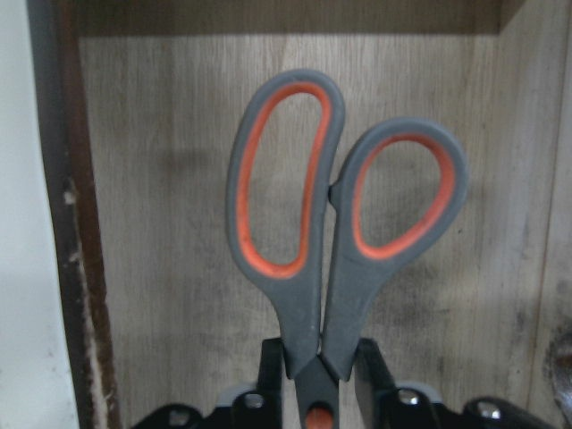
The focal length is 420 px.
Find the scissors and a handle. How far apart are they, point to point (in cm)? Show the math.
Scissors: pixel (318, 361), depth ≈ 14.3 cm
Handle: pixel (292, 283), depth ≈ 13.6 cm
Difference across the image ≈ 2.9 cm
Depth difference = 14.3 − 13.6 = 0.7 cm
Straight-line distance = √(difference across the image² + depth difference²) = √(2.9² + 0.7²) = 3.0 cm
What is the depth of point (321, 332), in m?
0.144
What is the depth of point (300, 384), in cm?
14.5
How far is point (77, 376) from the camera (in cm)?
13.1
